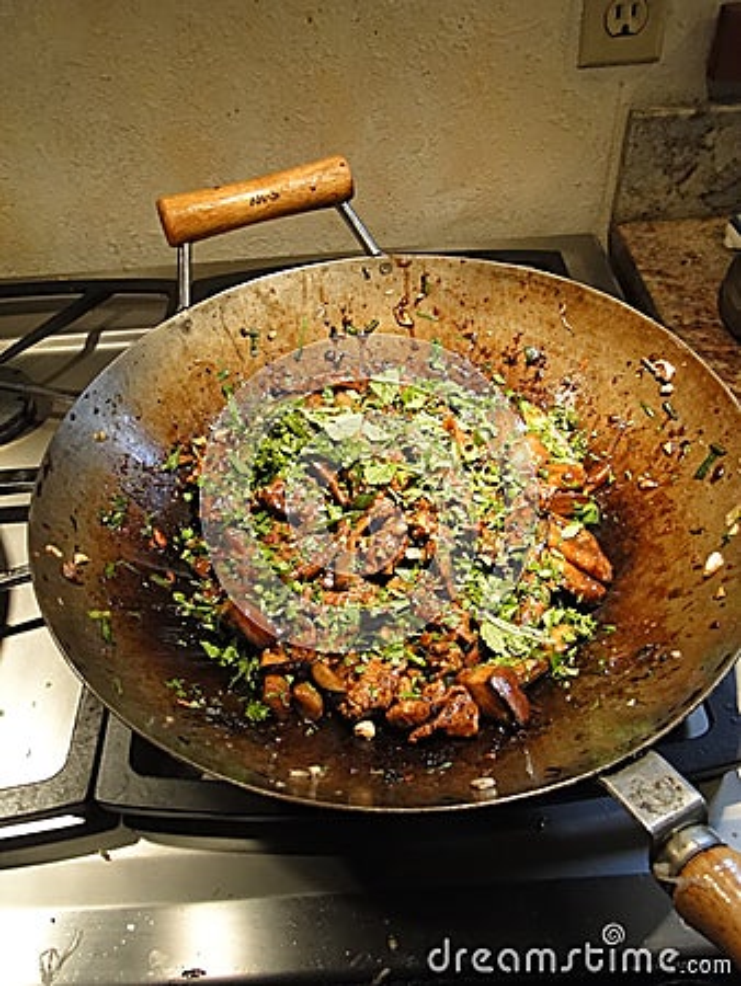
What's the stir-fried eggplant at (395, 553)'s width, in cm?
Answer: 23.2 cm
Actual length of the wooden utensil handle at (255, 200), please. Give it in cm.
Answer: 10.9 cm
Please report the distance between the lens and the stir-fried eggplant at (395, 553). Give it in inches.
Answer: 31.4 in
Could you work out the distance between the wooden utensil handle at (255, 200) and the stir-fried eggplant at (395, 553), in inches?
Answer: 8.4 in
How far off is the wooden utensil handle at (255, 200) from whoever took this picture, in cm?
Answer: 83.8 cm
